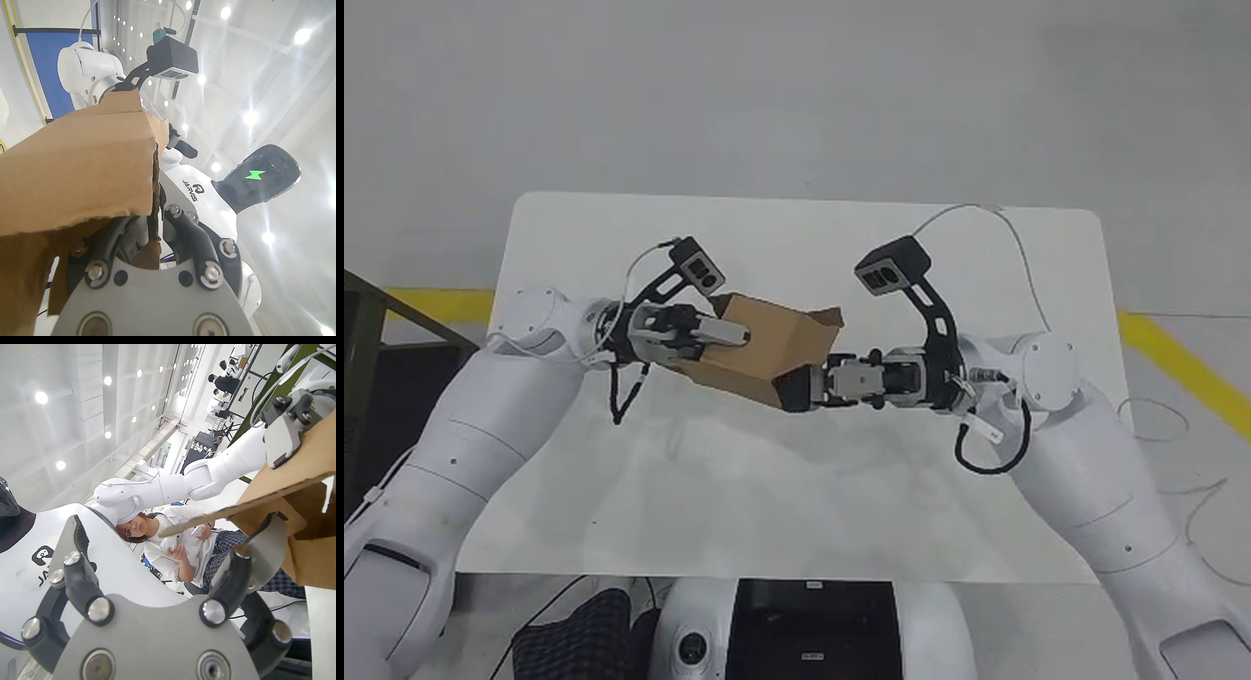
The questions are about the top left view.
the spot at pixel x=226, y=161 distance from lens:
4.35 metres
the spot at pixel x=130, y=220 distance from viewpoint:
0.09 metres
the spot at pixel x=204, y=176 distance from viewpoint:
0.51 metres
